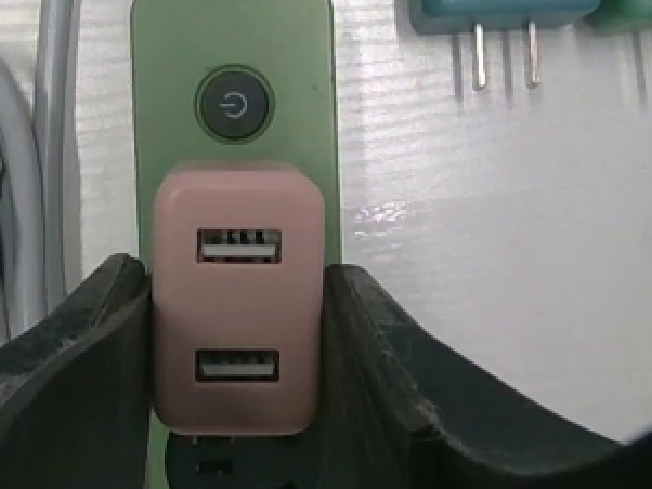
<question>Relative to the green power strip, is steering to the right a move away from or toward it?</question>
<answer>Away from.</answer>
<question>If a background remover erased everything farther away than the nearer of the pink USB plug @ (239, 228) and the green power strip, would the pink USB plug survive?</question>
<answer>Yes.</answer>
<question>For the green power strip to be kept by the crop, which half of the frame should be trimmed off, left or right?</question>
<answer>Right.</answer>
<question>Once the picture is rotated 180 degrees, which would have the larger top-origin y pixel value, the green power strip or the pink USB plug?</question>
<answer>The green power strip.</answer>
<question>Which of the green power strip or the pink USB plug has the larger y coordinate if y increases upward in the image?</question>
<answer>The green power strip.</answer>
